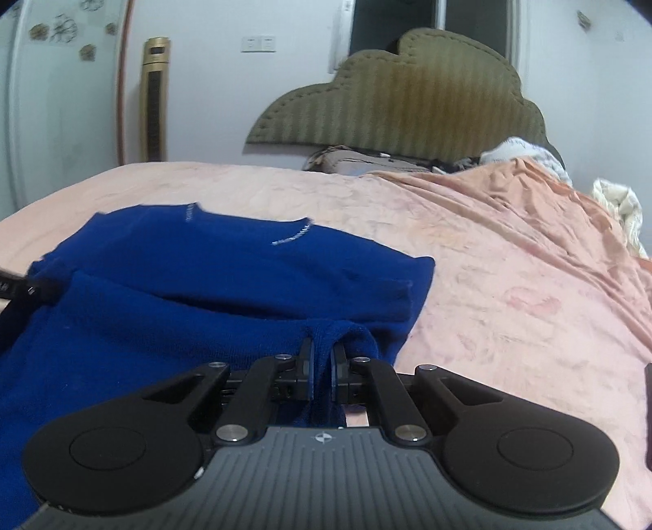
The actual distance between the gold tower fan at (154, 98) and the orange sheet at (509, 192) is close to 140 cm.
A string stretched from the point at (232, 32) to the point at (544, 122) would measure 195 cm.
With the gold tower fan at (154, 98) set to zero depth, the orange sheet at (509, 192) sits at -42 cm.
